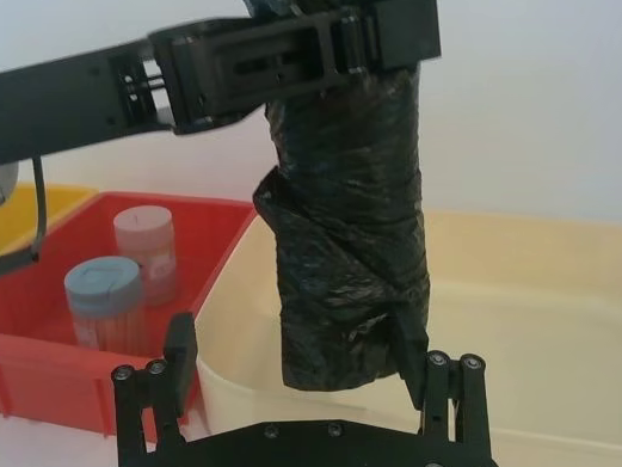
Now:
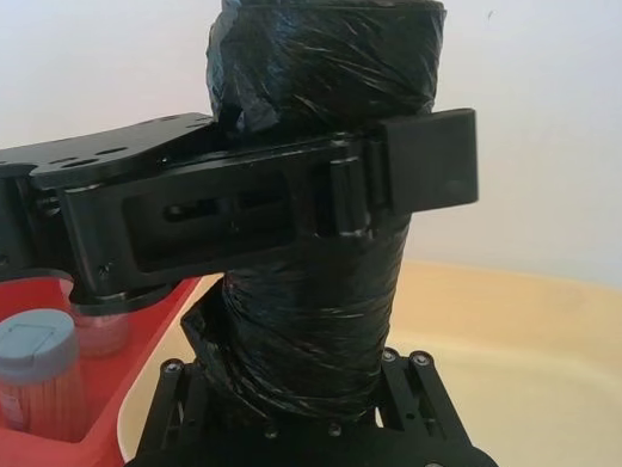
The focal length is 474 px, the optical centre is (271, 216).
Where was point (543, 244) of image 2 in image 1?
[565, 194]
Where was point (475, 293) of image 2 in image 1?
[501, 240]
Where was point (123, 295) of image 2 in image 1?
moved
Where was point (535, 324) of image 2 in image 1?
[559, 267]
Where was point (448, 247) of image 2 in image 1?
[473, 201]
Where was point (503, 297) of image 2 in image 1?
[527, 243]
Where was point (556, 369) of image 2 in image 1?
[580, 309]
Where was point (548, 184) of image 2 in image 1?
[569, 135]
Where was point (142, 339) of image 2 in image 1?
[191, 292]
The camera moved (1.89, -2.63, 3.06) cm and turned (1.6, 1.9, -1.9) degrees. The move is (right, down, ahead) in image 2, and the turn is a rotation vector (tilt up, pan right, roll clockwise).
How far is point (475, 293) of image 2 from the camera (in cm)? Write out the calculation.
Match in image 1: (501, 240)
Lens distortion: small
With the camera's turn undone = (501, 240) rotated by (-1.6, -1.9, 1.9) degrees = (481, 260)
Disparity in y = 260 − 293 = -33 px
Pixels from centre = 260 − 216 = 44 px
Depth = (focal length × move down − pixels from centre × move ahead) ÷ disparity = (474 × (-2.63) − 44 × 3.06) ÷ (-33) = (-1246.62 − 134.64) ÷ (-33) = -1381.26 ÷ (-33) = 41.9 cm
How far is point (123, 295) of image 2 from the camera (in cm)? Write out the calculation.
Match in image 1: it moved, so can't triangulate
Depth ≈ 8.4 cm
